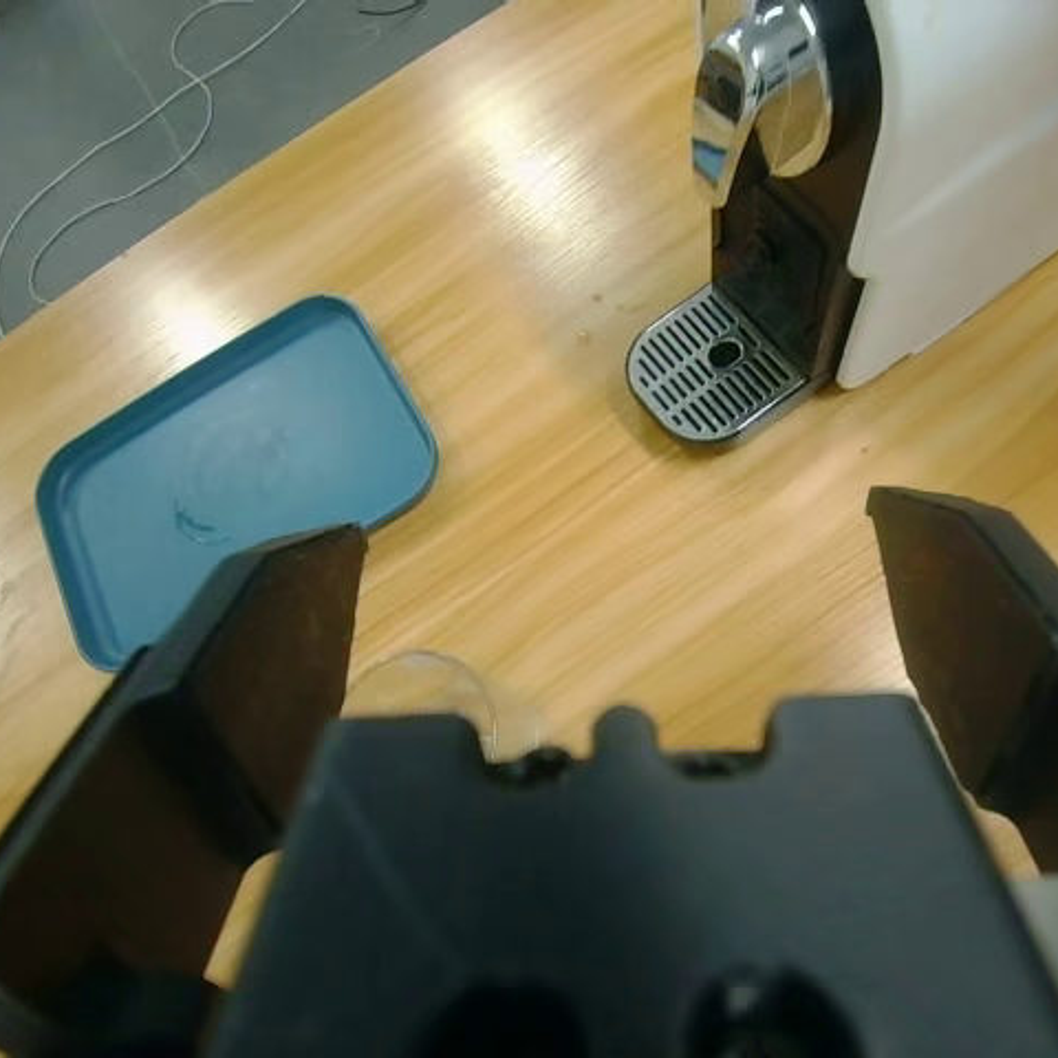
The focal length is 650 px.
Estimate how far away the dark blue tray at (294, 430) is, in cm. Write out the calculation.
True span ≈ 24.2 cm
Edge pixels: (54, 568), (400, 380)
Span in pixels = sqrt((400 - 54)^2 + (568 - 380)^2) = 394 px
Distance from the camera = focal length * true span / span in pixels = 650 * 24.2 / 394 = 39.9 cm
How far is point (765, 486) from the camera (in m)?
0.363
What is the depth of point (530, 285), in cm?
42.0
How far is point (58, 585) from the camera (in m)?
0.404
